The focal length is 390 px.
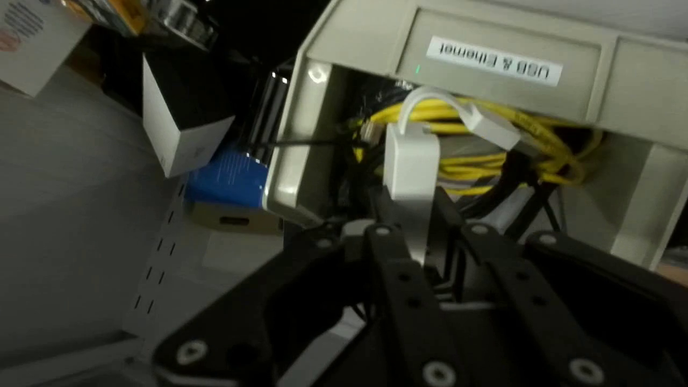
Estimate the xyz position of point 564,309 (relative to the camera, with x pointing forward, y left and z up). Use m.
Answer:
(0.083, -0.046, -0.024)

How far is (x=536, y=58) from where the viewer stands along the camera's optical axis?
207 mm

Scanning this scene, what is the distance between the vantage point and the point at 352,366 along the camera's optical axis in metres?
0.077

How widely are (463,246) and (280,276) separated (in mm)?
55

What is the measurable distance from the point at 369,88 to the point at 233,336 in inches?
8.47

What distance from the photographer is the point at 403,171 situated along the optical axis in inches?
5.91

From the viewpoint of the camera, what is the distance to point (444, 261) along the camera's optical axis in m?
0.135

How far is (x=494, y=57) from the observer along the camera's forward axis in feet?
0.690

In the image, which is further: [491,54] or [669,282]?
[491,54]

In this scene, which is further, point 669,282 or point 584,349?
point 669,282

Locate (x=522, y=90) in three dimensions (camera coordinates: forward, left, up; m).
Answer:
(0.207, -0.093, 0.055)

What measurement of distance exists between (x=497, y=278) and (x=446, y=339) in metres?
0.029

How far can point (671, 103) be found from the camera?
0.644 ft

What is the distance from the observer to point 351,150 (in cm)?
28.6

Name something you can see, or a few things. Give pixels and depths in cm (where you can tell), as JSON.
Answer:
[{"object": "beige box", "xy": [635, 92], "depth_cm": 20.0}, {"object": "white cable", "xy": [411, 156]}, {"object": "yellow cables", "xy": [476, 160]}]

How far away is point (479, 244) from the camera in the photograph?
0.117 m

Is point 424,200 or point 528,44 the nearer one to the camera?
point 424,200

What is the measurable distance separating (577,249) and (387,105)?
0.541 ft
